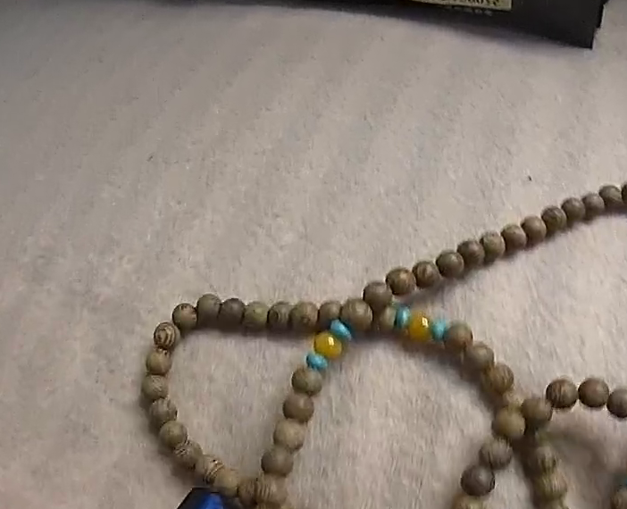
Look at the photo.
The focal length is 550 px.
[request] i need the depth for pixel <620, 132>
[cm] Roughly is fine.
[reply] 15cm
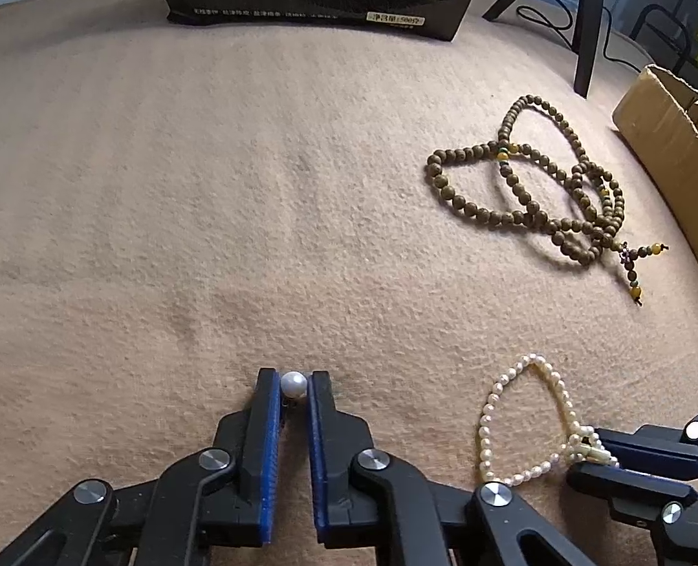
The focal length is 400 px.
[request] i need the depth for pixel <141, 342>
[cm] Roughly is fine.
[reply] 12cm
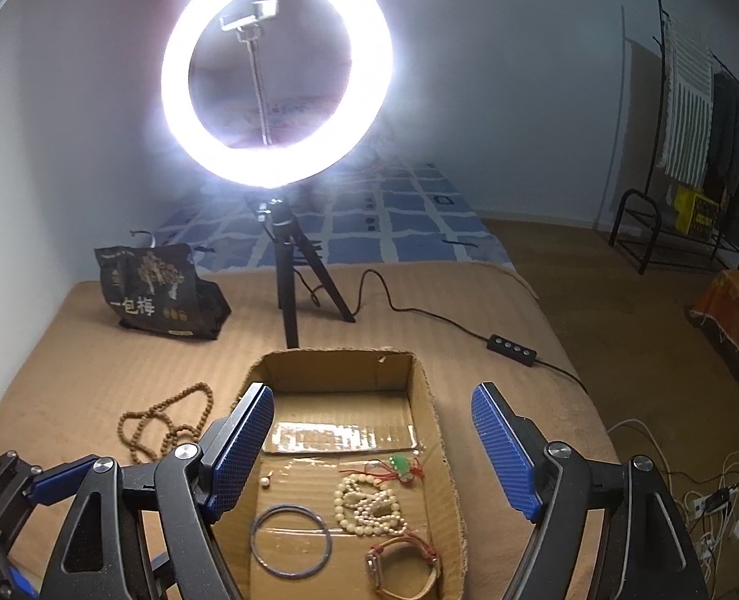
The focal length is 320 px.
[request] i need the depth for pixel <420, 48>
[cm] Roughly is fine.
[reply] 114cm
